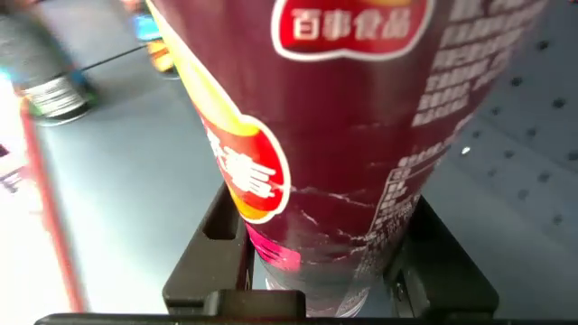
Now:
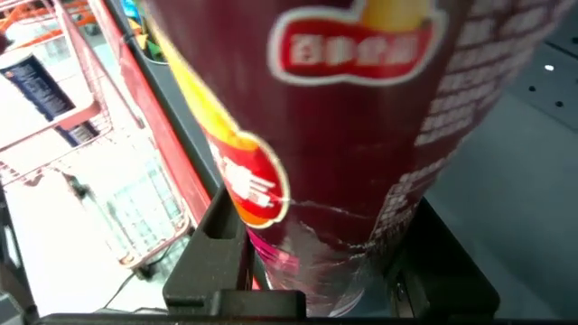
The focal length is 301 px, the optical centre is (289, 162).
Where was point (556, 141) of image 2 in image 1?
[461, 196]
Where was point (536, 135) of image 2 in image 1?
[441, 190]
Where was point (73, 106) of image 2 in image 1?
[7, 156]
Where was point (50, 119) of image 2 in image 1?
out of view
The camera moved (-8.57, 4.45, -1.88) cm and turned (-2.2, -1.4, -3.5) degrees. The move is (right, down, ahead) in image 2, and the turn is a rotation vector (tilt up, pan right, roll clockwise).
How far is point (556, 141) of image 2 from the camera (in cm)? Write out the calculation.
In image 1: (461, 196)
Lens distortion: small
Corrected for the turn = (461, 196) rotated by (2.2, 1.4, 3.5) degrees = (468, 195)
Parallax in x = 468 - 556 = -88 px
Pixels from centre = 468 - 289 = 179 px
Depth = (focal length * move right - pixels from centre * move ahead) / parallax = (301 * (-8.57) - 179 * (-1.88)) / (-88) = (-2579.57 - (-336.52)) / (-88) = -2243.05 / (-88) = 25.5 cm
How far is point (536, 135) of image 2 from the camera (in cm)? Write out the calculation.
In image 1: (441, 190)
Lens distortion: small
Corrected for the turn = (441, 190) rotated by (2.2, 1.4, 3.5) degrees = (448, 188)
Parallax in x = 448 - 536 = -88 px
Pixels from centre = 448 - 289 = 159 px
Depth = (focal length * move right - pixels from centre * move ahead) / parallax = (301 * (-8.57) - 159 * (-1.88)) / (-88) = (-2579.57 - (-298.92)) / (-88) = -2280.65 / (-88) = 25.9 cm
